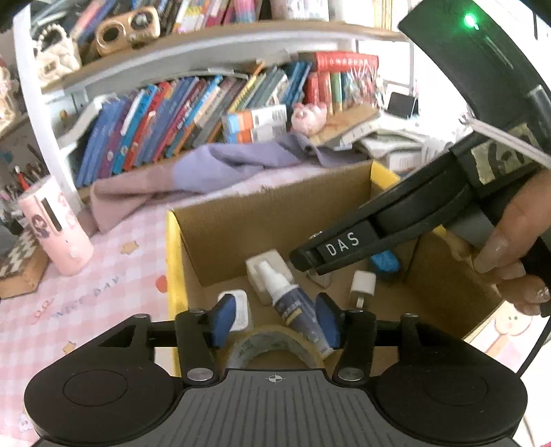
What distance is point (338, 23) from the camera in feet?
1.37

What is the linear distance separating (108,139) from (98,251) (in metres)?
0.29

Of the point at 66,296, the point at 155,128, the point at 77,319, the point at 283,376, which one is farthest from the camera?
the point at 155,128

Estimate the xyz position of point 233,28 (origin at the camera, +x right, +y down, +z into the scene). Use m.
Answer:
(-0.088, -0.426, 0.390)

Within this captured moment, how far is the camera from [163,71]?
0.57 m

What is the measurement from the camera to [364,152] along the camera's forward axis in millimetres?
509

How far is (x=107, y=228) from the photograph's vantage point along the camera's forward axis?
0.42 m

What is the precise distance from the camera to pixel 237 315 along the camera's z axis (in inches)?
8.51

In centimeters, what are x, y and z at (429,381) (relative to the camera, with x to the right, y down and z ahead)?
(4.0, 3.8, 5.1)

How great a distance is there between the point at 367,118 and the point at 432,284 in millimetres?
420

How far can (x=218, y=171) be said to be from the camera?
0.49m

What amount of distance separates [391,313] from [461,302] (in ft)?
0.27

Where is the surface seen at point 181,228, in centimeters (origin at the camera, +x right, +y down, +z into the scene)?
(-9.6, -0.9, 24.8)

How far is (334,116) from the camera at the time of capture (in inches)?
23.17

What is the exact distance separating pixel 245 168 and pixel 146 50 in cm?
33.9

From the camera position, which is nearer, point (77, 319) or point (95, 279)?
point (77, 319)

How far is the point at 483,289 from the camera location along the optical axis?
0.16m

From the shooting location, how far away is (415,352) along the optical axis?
0.211ft

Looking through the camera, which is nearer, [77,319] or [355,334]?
[355,334]

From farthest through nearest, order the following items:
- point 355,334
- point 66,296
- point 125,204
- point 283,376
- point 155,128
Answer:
point 155,128 → point 125,204 → point 66,296 → point 355,334 → point 283,376

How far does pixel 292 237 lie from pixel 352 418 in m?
0.26

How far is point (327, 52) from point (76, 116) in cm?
74.0

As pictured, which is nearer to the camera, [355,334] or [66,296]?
[355,334]
